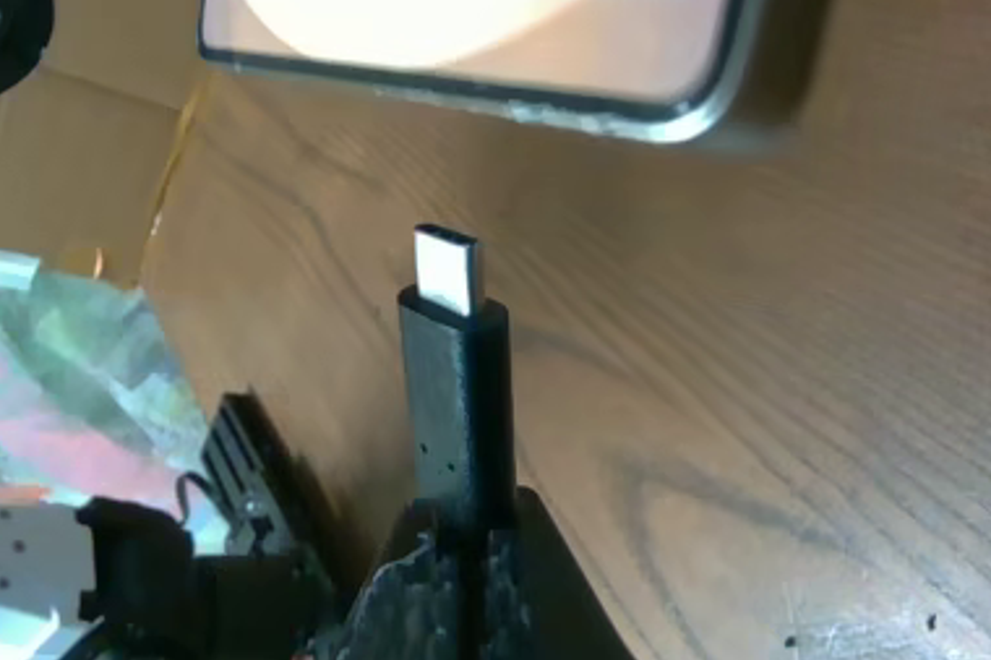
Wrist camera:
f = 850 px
### depth of the charger at pixel (462,403)
Answer in inches. Answer in a sentence.
The distance from the camera to the charger at pixel (462,403) is 3.3 inches.

### Give the two-axis move, ignoring depth, that centers the gripper on the charger at pixel (462,403). Answer in inches. Answer in a sentence.
The alignment correction needed for the charger at pixel (462,403) in the tool frame is 0.1 inches to the right and 0.9 inches up.

